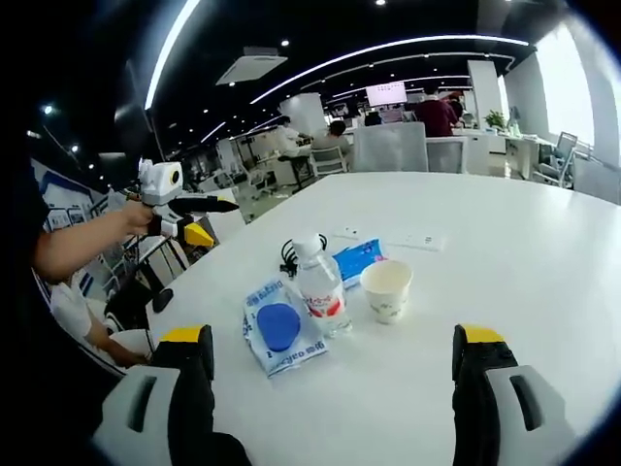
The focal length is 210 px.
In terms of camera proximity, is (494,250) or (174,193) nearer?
(174,193)

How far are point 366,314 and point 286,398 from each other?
0.644ft

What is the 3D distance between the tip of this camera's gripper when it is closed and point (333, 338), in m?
0.213

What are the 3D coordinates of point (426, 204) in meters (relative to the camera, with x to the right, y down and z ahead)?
(0.329, -0.109, 0.626)

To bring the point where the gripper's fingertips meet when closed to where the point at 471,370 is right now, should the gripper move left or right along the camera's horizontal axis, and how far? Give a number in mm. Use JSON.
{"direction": "right", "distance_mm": 51}

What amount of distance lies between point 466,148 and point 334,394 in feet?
4.639

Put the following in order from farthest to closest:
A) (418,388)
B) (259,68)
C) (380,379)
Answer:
(259,68) → (380,379) → (418,388)

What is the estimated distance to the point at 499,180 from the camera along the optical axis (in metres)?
0.680

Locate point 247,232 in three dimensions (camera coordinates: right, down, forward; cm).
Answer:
(-32.5, -1.8, 79.3)

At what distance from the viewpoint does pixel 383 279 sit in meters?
0.291

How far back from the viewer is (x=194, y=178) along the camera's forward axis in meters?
5.123

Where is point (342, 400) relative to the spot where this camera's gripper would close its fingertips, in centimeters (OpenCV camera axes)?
(0.8, 16.6, 8.5)

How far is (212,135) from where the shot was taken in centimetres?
515.8

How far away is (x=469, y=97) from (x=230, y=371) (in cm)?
651.3

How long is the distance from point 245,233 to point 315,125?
578.4 centimetres

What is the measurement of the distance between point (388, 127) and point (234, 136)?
237.51 inches

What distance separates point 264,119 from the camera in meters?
5.608

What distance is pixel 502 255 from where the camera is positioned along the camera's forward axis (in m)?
0.339

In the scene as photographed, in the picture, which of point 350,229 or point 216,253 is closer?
point 350,229

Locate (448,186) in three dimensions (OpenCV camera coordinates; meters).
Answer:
(0.490, -0.203, 0.714)

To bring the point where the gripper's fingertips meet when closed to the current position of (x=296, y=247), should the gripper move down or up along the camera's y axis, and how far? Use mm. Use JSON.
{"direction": "up", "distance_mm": 44}

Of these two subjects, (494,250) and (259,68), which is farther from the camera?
(259,68)

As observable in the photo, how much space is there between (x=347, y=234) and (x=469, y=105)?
237.62 inches

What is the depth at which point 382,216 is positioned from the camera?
623mm

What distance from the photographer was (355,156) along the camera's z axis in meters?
1.224

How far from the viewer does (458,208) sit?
55.8 centimetres

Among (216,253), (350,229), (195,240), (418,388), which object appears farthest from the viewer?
(216,253)
